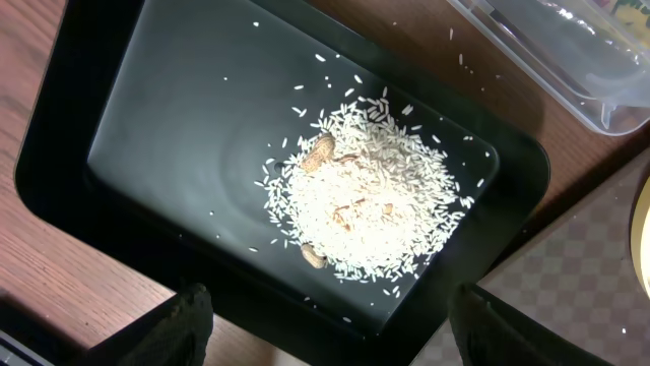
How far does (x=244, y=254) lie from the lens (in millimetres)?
241

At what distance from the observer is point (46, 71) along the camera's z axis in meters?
0.183

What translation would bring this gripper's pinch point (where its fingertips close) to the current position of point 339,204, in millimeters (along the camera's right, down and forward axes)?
(9, -20, 123)

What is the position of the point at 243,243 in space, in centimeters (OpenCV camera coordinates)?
(-6.1, 4.3, 23.9)

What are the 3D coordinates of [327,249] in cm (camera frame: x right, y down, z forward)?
(0.0, 4.6, 23.2)

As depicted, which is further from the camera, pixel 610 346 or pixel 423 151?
pixel 610 346

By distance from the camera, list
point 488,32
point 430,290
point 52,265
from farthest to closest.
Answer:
point 52,265 → point 430,290 → point 488,32

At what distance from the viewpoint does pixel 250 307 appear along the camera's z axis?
0.736ft

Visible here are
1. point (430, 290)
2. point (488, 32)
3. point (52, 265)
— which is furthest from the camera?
point (52, 265)

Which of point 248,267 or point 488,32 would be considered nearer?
point 488,32

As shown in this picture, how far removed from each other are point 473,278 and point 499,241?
0.086 ft

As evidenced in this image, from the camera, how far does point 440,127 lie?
208 mm

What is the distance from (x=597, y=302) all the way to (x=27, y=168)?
385mm

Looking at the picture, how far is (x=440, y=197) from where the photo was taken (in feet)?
0.715

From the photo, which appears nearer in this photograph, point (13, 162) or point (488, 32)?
point (488, 32)

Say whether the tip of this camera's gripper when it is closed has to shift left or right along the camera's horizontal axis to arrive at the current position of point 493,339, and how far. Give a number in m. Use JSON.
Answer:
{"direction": "right", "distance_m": 0.038}

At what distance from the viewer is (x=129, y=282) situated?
258mm

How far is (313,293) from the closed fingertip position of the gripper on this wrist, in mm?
156

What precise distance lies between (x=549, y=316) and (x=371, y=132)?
18.4 centimetres

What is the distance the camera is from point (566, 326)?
0.233m

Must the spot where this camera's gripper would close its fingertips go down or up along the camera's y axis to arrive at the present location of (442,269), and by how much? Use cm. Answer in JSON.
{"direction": "down", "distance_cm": 2.5}

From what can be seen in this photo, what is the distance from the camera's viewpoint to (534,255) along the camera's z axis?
22.3cm

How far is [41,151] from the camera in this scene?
0.204 meters

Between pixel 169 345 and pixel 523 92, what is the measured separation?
0.730 ft

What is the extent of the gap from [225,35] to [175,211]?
127 mm

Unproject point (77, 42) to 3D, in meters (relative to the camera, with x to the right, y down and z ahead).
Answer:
(-0.144, -0.082, 0.188)

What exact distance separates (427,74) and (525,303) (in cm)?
17.6
